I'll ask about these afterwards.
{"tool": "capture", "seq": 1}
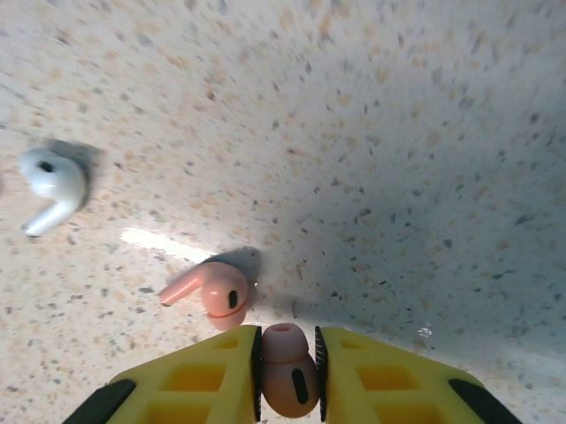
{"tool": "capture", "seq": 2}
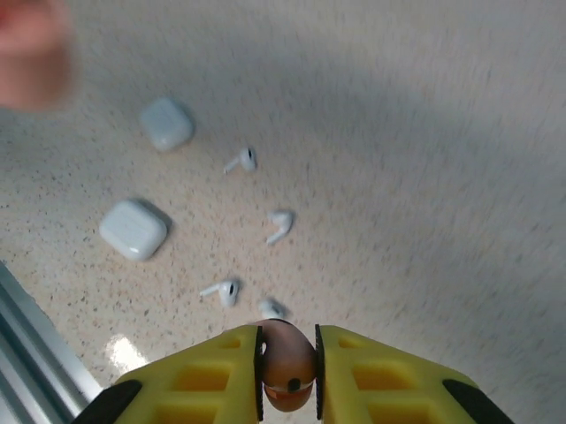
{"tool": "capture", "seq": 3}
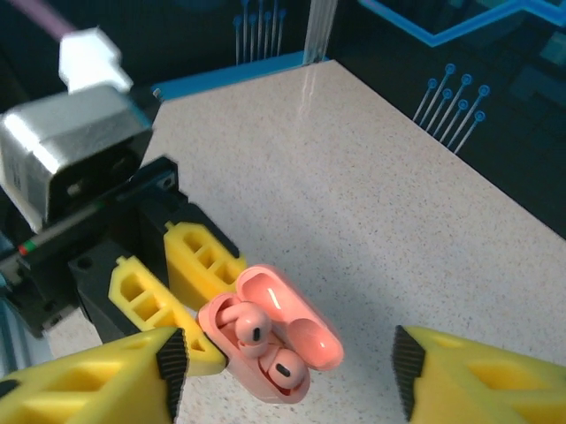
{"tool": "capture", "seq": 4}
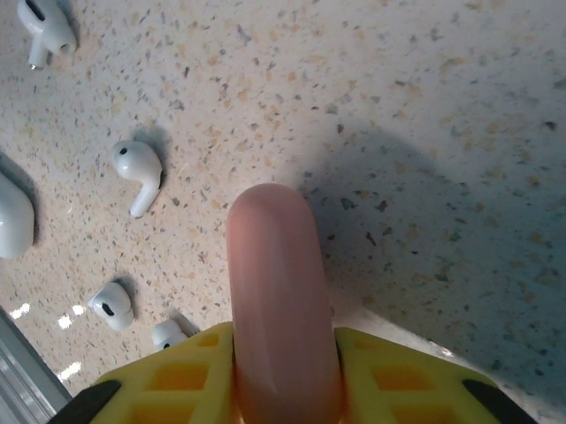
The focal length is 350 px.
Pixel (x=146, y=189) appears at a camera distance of 13.6 cm.
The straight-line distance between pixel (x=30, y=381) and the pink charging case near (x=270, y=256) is 31.3 cm.
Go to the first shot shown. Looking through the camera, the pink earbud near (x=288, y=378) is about 8.1 cm away.
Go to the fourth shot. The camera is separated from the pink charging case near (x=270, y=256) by 7.0 cm.
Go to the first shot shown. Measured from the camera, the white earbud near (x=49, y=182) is 10.7 cm away.
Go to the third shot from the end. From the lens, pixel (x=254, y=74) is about 37.8 cm away.
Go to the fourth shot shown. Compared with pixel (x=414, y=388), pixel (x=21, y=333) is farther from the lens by 19.7 cm.
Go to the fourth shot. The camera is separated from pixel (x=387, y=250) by 9.6 cm.
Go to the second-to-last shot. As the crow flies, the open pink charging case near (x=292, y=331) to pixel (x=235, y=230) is 34.8 cm.
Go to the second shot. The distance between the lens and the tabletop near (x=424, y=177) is 30.6 cm.
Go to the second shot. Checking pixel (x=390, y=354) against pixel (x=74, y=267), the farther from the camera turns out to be pixel (x=74, y=267).
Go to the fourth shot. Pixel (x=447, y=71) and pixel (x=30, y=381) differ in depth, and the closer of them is pixel (x=447, y=71).
